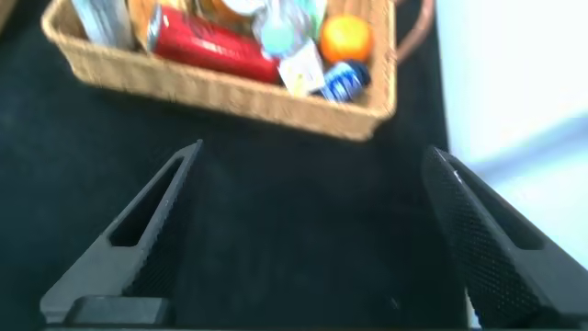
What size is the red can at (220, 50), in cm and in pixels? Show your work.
Real size: about 14.1 cm
Endpoints: (150, 26), (276, 69)
Size in the image = sqrt((276 - 150)^2 + (69 - 26)^2) = 133 px
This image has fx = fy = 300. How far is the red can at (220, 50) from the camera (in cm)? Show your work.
Distance from the camera = focal length * real size / size in the image = 300 * 14.1 / 133 = 31.8 cm
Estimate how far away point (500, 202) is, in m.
0.093
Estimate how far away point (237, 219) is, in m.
0.343
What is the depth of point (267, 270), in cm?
32.9
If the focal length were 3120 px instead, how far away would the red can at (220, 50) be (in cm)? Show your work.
Distance from the camera = focal length * real size / size in the image = 3120 * 14.1 / 133 = 330.8 cm
